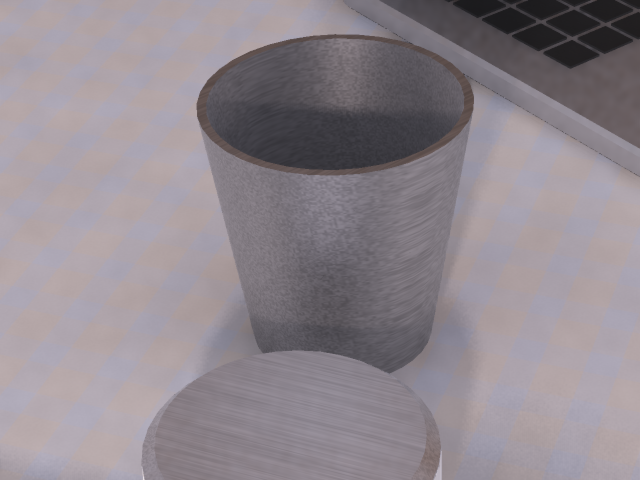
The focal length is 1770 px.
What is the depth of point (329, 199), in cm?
52.1
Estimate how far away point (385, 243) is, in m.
0.536
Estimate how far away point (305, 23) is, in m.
0.779
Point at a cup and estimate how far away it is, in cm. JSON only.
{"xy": [344, 225], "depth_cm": 52.8}
